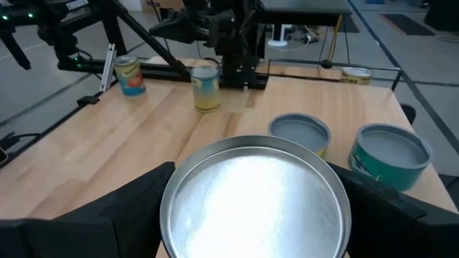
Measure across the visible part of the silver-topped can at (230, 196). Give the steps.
Real span ≈ 6.8 cm
Edges: (163, 196), (347, 196)
Apparent span = 347 - 163 = 184 px
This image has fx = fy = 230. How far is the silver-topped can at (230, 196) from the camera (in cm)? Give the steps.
Distance from the camera = focal length × real span / apparent span = 230 × 6.8 / 184 = 8.5 cm
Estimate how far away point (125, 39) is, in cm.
78.0
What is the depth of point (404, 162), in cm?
21.1
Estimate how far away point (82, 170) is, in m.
0.447
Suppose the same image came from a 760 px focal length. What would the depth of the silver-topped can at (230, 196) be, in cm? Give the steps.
Distance from the camera = focal length × real span / apparent span = 760 × 6.8 / 184 = 28.1 cm
